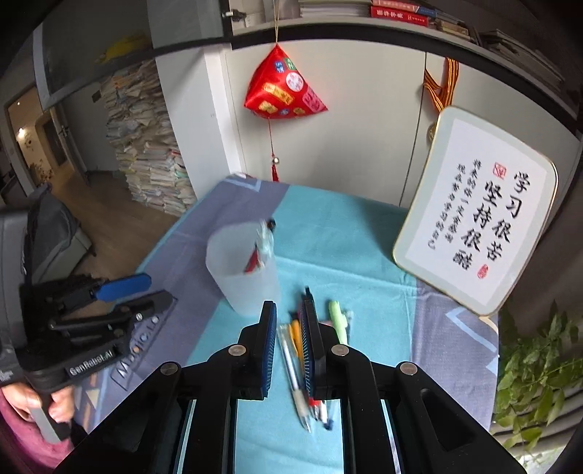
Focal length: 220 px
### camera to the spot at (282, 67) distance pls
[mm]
around 378mm

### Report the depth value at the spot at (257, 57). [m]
around 0.428m

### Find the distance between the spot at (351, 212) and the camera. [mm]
around 387mm

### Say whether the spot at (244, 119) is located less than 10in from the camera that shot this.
no

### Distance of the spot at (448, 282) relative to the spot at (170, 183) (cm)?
around 124.3cm

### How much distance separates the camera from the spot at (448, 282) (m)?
around 0.255m

